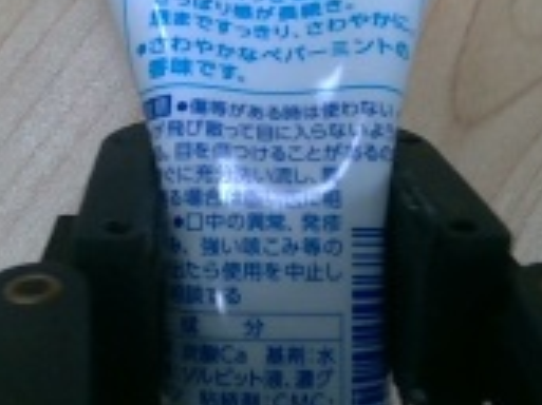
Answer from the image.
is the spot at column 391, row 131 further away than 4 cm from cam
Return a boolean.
True
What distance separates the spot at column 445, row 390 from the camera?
Looks like 8.2 cm.
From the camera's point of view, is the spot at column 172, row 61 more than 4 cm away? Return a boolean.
True
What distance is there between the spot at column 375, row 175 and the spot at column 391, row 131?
Somewhere around 0.6 cm.
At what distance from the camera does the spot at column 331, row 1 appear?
Estimated at 8.7 cm.
